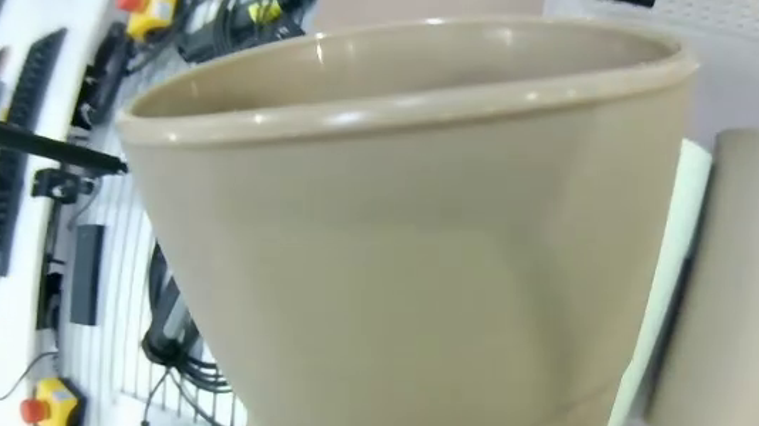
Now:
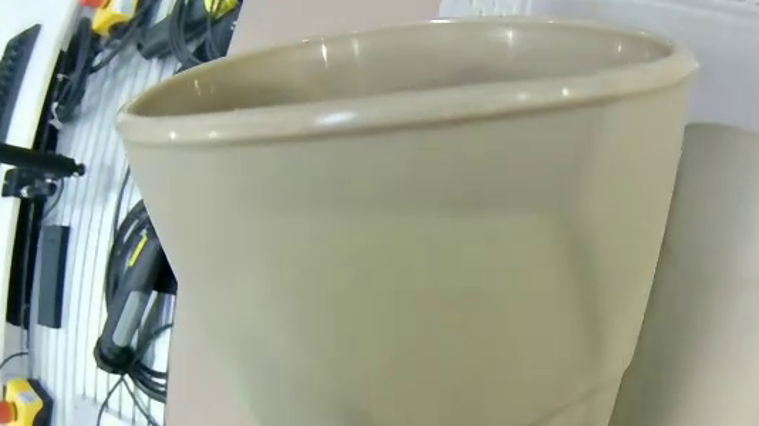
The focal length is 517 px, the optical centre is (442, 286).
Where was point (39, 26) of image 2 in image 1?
[65, 29]
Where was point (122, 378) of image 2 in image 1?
[169, 371]
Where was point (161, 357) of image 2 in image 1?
[208, 349]
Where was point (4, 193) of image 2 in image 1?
[34, 193]
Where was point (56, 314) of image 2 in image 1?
[90, 312]
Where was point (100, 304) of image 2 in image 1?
[141, 300]
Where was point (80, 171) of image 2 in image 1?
[124, 169]
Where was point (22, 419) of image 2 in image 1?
[55, 417]
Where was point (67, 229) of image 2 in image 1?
[102, 228]
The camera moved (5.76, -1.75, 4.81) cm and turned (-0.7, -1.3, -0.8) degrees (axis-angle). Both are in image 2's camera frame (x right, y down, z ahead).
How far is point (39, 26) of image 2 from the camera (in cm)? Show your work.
In image 1: (65, 29)
Lens distortion: too large to triangulate
Estimated depth ~ 60.4 cm
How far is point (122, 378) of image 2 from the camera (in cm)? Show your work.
In image 1: (169, 371)
Lens distortion: too large to triangulate
Estimated depth ~ 53.1 cm
